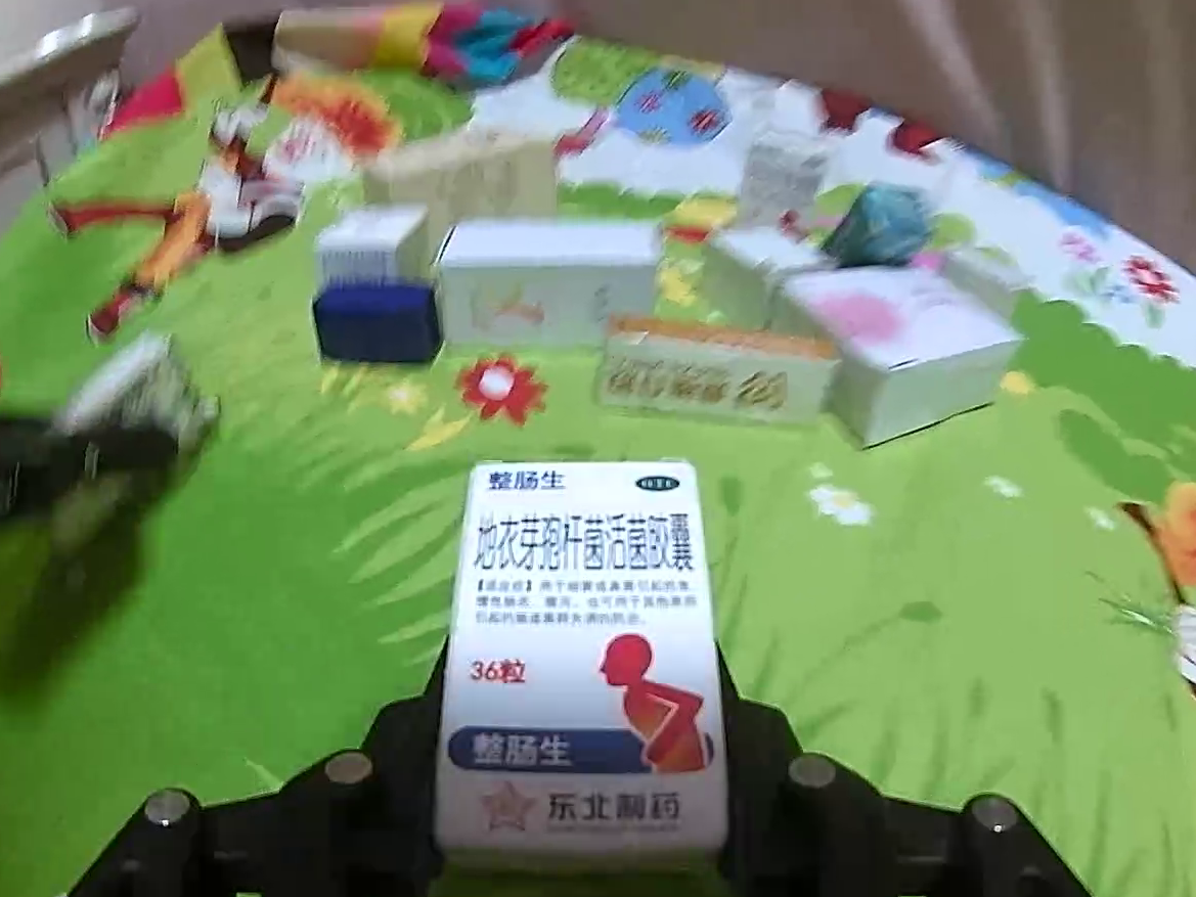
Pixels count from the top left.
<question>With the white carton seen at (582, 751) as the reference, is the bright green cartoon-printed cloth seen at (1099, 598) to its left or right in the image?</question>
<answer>Right</answer>
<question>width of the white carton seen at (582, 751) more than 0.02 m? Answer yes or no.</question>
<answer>Yes</answer>
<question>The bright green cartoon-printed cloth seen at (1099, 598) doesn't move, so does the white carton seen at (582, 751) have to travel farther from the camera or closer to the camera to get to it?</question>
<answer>Farther</answer>
